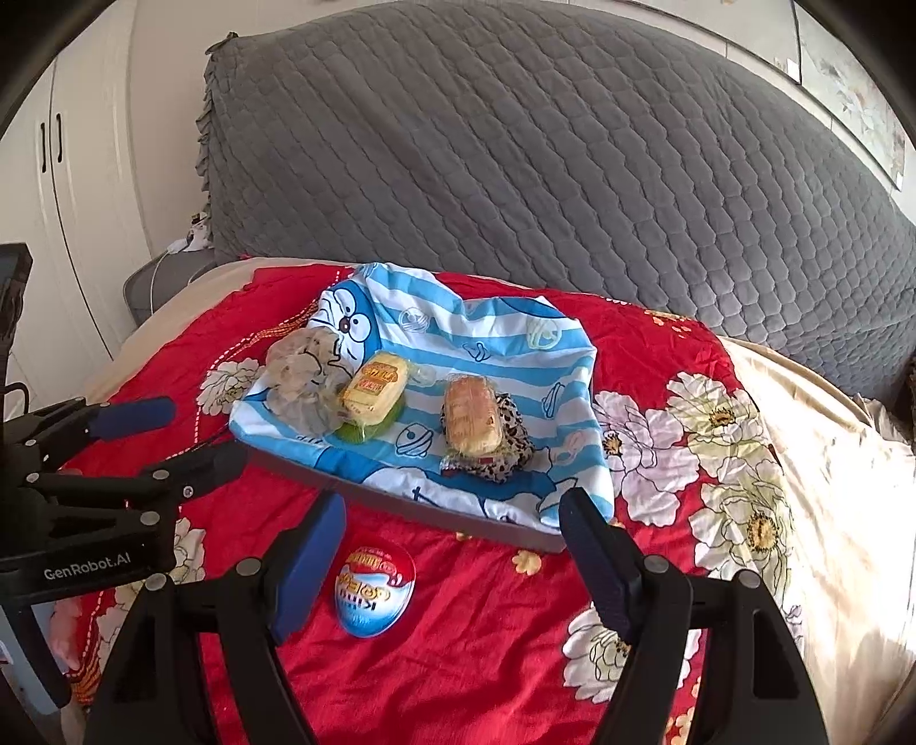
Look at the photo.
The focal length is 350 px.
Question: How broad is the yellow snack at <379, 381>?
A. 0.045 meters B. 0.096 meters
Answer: A.

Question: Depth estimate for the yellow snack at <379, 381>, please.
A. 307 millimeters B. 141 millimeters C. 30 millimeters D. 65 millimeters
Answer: A.

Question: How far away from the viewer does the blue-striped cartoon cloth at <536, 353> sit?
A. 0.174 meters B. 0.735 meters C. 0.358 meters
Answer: C.

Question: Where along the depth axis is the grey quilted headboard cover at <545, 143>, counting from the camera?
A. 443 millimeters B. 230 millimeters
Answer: A.

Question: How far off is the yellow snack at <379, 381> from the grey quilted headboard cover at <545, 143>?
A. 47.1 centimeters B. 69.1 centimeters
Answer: A.

